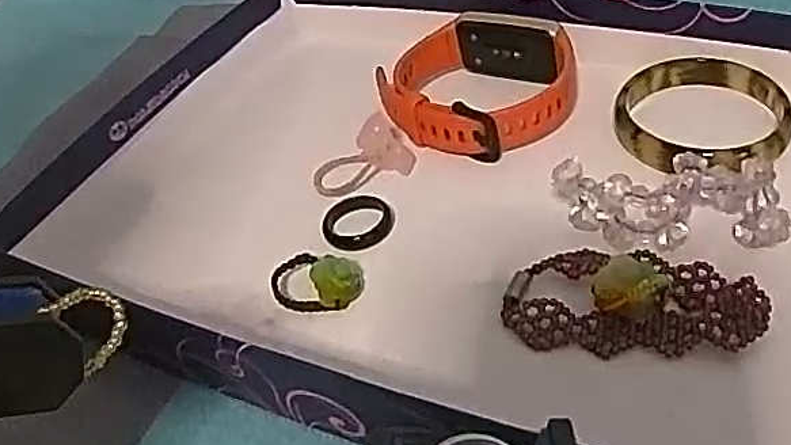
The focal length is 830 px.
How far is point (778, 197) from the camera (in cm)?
23.4
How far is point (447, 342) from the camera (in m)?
0.223
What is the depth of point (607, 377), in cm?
20.6
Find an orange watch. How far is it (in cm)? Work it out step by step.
Pixel: (514, 48)
Opposite edges: (399, 126), (570, 44)
Apparent size = sqrt((570 - 399)^2 + (126 - 44)^2) = 190 px
Physical size: about 6.9 cm
Distance from the camera = focal length * physical size / apparent size = 830 * 6.9 / 190 = 30.1 cm
